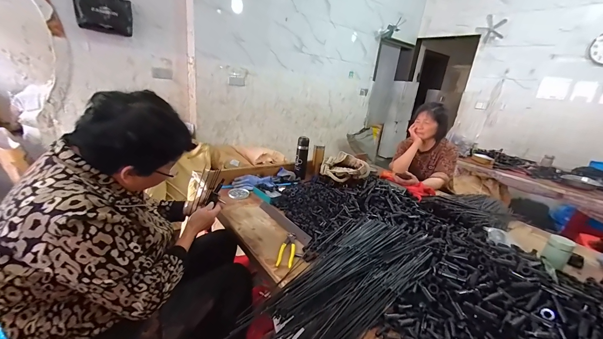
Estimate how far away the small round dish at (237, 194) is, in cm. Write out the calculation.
Edge pixels: (227, 194), (249, 194)
Real size ≈ 10.1 cm
Apparent size = 249 - 227 = 22 px
Focal length ≈ 260 px
Distance = focal length * real size / apparent size = 260 * 10.1 / 22 = 119.4 cm
